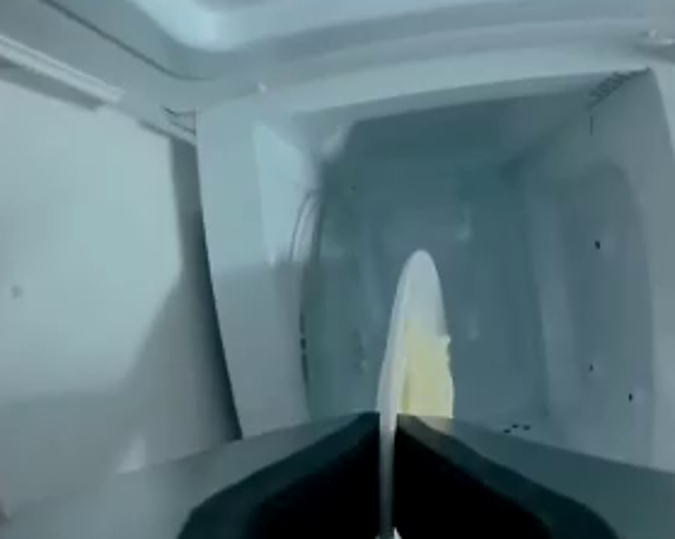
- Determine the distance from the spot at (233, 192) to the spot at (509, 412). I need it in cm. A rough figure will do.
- ~37 cm
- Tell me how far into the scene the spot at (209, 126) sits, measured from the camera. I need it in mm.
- ~141 mm
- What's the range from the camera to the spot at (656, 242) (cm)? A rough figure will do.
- ~14 cm
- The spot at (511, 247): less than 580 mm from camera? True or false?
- true
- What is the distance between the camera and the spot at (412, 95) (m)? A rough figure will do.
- ~0.13 m
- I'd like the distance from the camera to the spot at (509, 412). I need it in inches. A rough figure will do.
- ~14 in
